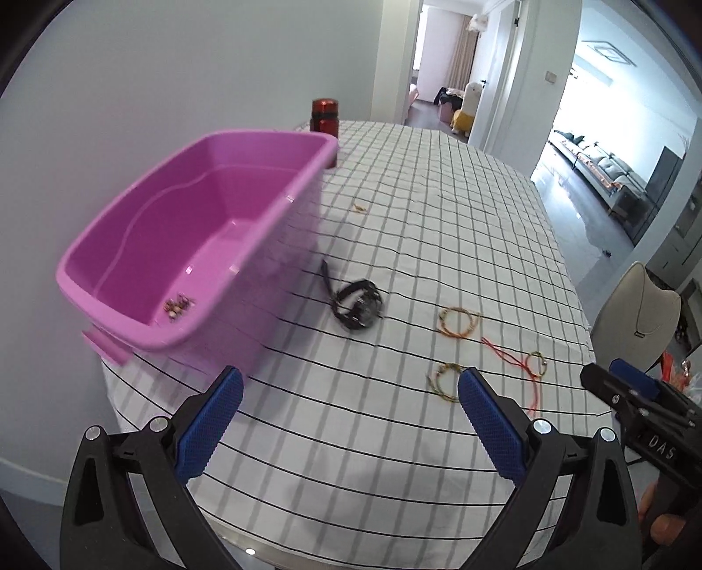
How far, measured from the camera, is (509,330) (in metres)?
0.386

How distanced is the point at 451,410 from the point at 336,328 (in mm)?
190

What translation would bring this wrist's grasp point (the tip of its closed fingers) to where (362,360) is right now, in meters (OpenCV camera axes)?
(0.015, 0.052, 0.212)

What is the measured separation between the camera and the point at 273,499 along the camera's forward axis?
225 mm

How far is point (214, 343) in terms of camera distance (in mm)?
198

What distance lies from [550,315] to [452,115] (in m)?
4.367

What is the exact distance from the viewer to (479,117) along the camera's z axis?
6.915 ft

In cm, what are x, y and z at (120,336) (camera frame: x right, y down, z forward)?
(-16.0, 3.0, 13.5)

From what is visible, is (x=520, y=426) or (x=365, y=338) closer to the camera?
(x=520, y=426)

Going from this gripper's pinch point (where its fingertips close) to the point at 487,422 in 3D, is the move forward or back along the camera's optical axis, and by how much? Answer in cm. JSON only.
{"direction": "back", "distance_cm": 5.1}

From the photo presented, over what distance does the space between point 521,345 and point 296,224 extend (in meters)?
0.383

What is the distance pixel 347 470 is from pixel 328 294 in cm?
24.6

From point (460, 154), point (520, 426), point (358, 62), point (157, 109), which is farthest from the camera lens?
point (358, 62)

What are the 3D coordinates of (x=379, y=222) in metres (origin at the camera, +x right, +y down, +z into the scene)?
(0.056, -0.142, 0.520)

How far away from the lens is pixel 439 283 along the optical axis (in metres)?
0.433

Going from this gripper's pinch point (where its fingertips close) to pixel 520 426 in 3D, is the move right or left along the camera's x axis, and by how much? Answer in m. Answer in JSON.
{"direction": "right", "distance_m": 0.053}

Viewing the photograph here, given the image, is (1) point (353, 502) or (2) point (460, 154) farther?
(2) point (460, 154)

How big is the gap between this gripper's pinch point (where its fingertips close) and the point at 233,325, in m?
0.140

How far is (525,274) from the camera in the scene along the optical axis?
472 millimetres

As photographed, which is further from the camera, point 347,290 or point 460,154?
point 460,154

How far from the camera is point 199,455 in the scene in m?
0.065

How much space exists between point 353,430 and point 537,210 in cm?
79.3

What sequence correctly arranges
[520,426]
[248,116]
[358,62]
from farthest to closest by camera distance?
1. [358,62]
2. [248,116]
3. [520,426]

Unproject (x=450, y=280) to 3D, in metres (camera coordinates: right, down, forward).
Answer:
(0.170, -0.022, 0.439)

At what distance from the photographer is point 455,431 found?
28.8cm

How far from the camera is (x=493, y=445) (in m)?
0.072

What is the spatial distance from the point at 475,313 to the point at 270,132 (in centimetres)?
43.2
